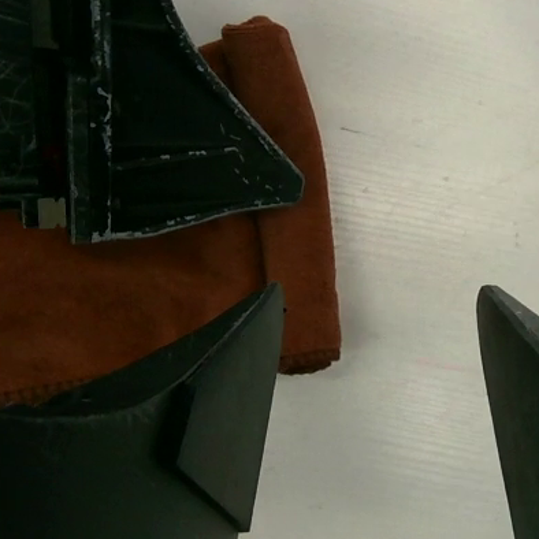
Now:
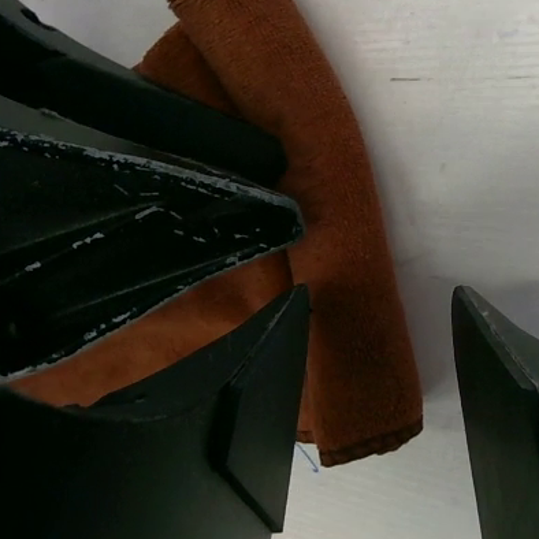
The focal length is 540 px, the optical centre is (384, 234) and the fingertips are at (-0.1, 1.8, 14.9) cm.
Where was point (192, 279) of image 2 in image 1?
[233, 207]
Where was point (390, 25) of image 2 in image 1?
[344, 94]
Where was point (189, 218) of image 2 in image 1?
[247, 163]
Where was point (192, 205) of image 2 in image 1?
[253, 155]
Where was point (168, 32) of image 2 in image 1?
[209, 45]
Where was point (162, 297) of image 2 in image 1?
[214, 213]
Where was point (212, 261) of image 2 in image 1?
[247, 200]
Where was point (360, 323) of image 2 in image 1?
[314, 279]
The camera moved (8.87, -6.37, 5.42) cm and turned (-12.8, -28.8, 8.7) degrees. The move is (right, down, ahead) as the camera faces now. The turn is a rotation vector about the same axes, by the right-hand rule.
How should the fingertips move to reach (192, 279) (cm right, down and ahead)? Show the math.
Match in image 1: (233, 207)
Lens distortion: small
With the camera's turn undone = (233, 207) rotated by (12.8, 28.8, -8.7) degrees = (498, 84)
Shift in x = 498 − 192 = 306 px
Pixels from centre = 498 − 384 = 114 px
Depth = (focal length × move right − pixels from centre × move ahead) ÷ shift = (540 × 8.87 − 114 × 5.42) ÷ 306 = (4789.8 − 617.88) ÷ 306 = 4171.92 ÷ 306 = 13.6 cm
Right of the camera = (x − centre x) × depth ÷ focal length = (192 − 384) × 13.6 ÷ 540 = -4.8 cm
Down from the camera = (y − centre y) × depth ÷ focal length = (279 − 234) × 13.6 ÷ 540 = 1.1 cm
From the fingertips = (right, down, depth) − fingertips = (-4.8, 1.1, 13.6) − (-0.1, 1.8, 14.9) = (-4.7, -0.7, -1.3) cm
Would the fingertips close on that exact spot? maybe
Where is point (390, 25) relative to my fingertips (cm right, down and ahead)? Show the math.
Match in image 1: (344, 94)
Lens distortion: small
With the camera's turn undone = (344, 94) rotated by (12.8, 28.8, -8.7) degrees = (604, -81)
Shift in x = 604 − 390 = 214 px
Pixels from centre = 604 − 384 = 220 px
Depth = (focal length × move right − pixels from centre × move ahead) ÷ shift = (540 × 8.87 − 220 × 5.42) ÷ 214 = (4789.8 − 1192.4) ÷ 214 = 3597.4 ÷ 214 = 16.8 cm
Right of the camera = (x − centre x) × depth ÷ focal length = (390 − 384) × 16.8 ÷ 540 = 0.2 cm
Down from the camera = (y − centre y) × depth ÷ focal length = (25 − 234) × 16.8 ÷ 540 = -6.5 cm
From the fingertips = (right, down, depth) − fingertips = (0.2, -6.5, 16.8) − (-0.1, 1.8, 14.9) = (0.3, -8.3, 1.9) cm
Would the fingertips close on that exact spot? no
